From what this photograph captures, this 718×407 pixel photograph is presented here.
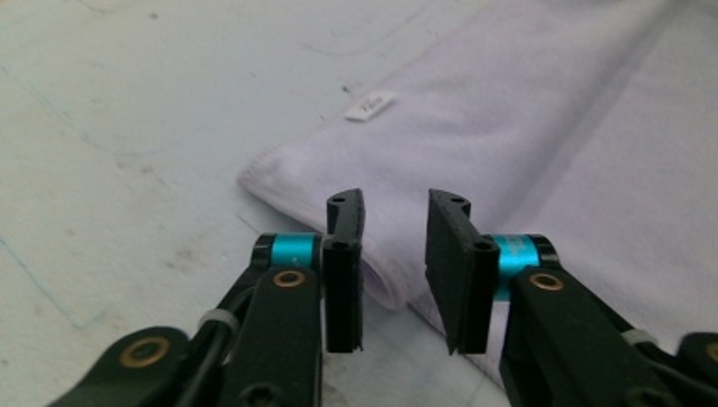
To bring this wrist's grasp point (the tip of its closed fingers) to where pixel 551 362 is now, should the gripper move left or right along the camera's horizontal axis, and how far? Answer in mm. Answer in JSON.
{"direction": "right", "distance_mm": 20}

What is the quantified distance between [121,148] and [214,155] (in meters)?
0.05

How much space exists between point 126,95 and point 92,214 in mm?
81

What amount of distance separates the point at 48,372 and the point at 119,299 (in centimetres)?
3.0

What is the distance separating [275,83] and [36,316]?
15.6 cm

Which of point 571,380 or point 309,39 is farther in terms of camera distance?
point 309,39

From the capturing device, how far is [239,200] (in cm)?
17.0

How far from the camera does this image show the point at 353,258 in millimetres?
77

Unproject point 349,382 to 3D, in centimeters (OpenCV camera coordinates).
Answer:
(-0.3, 6.3, 12.9)

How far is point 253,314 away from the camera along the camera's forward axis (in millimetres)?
61

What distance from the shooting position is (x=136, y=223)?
16.2cm

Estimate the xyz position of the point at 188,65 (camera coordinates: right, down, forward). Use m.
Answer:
(-0.105, -0.085, 0.225)

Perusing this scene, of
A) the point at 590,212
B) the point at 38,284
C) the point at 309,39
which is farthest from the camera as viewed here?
the point at 309,39

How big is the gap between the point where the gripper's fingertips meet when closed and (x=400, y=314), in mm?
44

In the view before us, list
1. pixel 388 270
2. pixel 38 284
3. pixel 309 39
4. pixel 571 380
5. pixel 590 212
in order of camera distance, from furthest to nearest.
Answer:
pixel 309 39 → pixel 590 212 → pixel 38 284 → pixel 388 270 → pixel 571 380

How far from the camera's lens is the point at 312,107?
8.13 inches

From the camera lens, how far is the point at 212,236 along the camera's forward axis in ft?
0.52

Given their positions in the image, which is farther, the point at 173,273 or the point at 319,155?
the point at 319,155

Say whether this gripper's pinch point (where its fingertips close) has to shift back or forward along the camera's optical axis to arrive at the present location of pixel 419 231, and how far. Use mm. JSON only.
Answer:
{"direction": "forward", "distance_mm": 35}

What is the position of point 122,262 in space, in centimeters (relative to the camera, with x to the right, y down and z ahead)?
(-9.8, 2.4, 15.1)

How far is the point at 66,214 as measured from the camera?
16.3 centimetres

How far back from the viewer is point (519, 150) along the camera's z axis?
182 millimetres

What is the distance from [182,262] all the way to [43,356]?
0.05m

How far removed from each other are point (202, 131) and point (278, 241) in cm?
13.5

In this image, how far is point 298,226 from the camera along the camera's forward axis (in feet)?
0.54

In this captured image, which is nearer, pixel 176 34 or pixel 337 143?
pixel 337 143

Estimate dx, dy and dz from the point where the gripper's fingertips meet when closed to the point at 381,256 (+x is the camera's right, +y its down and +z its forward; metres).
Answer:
(-0.002, 0.011, 0.014)
